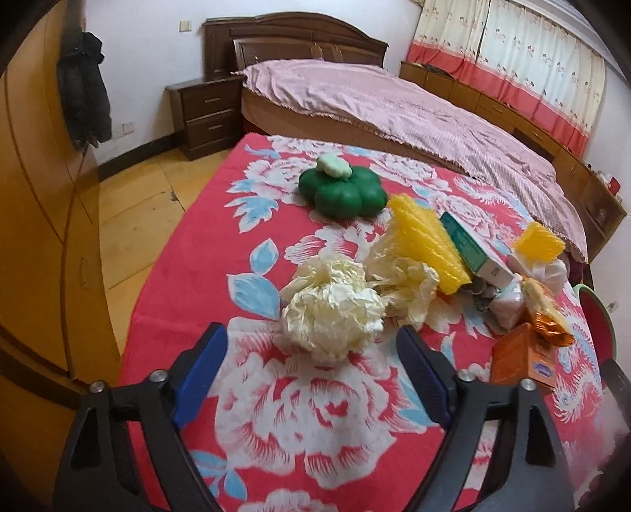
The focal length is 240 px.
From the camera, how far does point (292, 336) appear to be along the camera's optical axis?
0.127 metres

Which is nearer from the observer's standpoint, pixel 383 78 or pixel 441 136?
pixel 441 136

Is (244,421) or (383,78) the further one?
(383,78)

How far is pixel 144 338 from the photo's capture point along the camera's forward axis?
0.138m

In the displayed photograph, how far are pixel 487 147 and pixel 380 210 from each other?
102.4cm

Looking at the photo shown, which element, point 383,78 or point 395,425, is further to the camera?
point 383,78

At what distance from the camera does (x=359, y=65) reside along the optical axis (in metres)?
1.661

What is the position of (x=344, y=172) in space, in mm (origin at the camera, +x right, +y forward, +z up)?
(32, 233, 89)

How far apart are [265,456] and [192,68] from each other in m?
1.934

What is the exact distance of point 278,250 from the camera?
20.4cm

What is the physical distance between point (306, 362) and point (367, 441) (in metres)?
0.066

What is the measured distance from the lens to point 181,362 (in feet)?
0.251

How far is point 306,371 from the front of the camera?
142mm

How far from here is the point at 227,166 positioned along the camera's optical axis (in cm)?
28.9

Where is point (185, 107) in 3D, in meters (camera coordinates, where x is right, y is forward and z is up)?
(-0.740, 1.062, 0.894)

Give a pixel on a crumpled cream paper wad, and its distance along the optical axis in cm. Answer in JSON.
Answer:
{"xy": [333, 315], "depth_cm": 12.1}

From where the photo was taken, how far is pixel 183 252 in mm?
191

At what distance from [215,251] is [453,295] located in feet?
0.705
